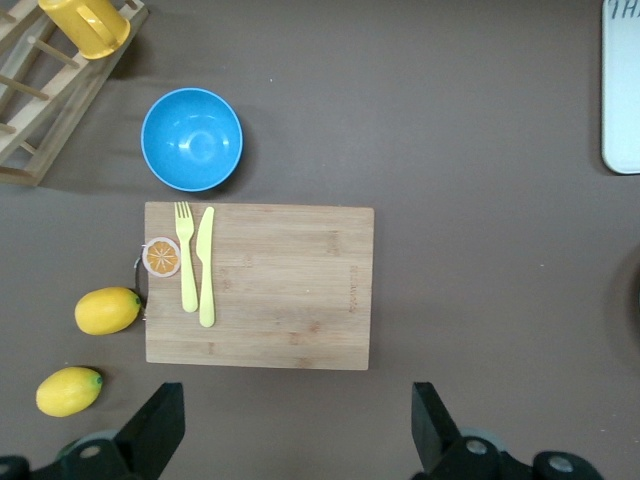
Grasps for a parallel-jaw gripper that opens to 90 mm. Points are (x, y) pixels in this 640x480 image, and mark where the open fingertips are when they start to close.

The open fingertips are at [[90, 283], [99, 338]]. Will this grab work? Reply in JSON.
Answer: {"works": true}

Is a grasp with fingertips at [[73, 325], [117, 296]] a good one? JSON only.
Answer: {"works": false, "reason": "finger_hits_object"}

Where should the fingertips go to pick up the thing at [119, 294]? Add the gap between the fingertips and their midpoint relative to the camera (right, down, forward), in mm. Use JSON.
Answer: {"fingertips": [[100, 281], [124, 335]], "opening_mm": 85, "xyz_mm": [-304, 93, 555]}

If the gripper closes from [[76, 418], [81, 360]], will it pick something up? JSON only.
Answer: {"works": true}

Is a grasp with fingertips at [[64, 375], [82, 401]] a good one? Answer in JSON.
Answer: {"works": false, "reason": "too_narrow"}

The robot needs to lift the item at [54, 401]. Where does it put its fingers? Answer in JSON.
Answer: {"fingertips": [[56, 364], [90, 412]]}

